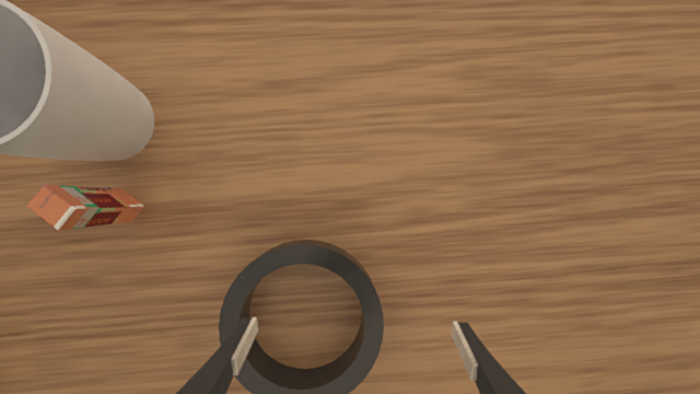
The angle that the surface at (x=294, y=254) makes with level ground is 0 deg.
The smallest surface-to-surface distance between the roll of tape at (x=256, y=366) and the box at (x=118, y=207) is 8.0 centimetres.
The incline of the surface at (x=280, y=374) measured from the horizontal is 90 deg.
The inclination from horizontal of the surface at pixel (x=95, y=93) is 88 deg.
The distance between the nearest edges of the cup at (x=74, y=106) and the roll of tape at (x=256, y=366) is 10.3 centimetres.
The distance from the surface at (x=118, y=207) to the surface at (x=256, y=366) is 12.6 centimetres.
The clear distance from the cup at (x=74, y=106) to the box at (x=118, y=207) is 1.4 centimetres.
